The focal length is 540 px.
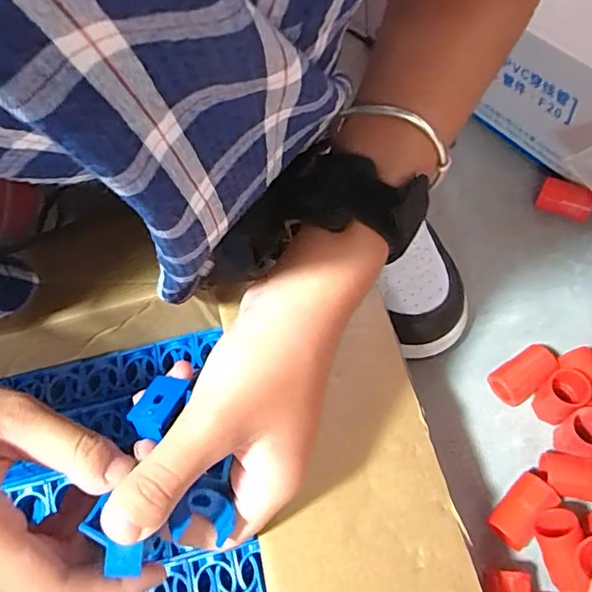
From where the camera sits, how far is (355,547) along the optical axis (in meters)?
0.248

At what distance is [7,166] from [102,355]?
0.769 ft

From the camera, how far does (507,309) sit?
0.381m

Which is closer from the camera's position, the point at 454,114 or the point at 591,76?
the point at 454,114

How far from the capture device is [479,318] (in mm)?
381

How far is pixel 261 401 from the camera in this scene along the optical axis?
0.200 meters

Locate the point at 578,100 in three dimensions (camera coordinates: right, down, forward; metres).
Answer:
(0.193, -0.133, 0.367)

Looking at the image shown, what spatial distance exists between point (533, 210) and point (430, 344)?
157 mm

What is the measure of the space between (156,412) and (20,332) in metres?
0.138

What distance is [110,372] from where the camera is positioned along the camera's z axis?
35.0 cm

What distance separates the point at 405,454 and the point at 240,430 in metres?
0.115

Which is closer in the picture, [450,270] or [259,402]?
[259,402]

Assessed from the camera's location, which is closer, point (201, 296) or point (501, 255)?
point (201, 296)

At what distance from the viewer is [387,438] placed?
0.916 feet

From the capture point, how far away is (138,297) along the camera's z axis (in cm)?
32.0

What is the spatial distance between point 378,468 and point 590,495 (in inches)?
5.28

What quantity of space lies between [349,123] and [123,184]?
0.480ft

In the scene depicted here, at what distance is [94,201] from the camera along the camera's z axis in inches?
20.08

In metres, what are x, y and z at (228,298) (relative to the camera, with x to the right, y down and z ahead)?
(-0.038, 0.001, 0.308)

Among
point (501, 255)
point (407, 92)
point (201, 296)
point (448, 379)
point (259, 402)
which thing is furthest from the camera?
point (501, 255)

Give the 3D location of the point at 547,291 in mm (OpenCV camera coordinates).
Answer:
(179, -3, 385)

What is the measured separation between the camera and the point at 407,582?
24.6 cm

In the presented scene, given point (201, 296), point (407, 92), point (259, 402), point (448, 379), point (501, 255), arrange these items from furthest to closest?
point (501, 255)
point (448, 379)
point (201, 296)
point (407, 92)
point (259, 402)
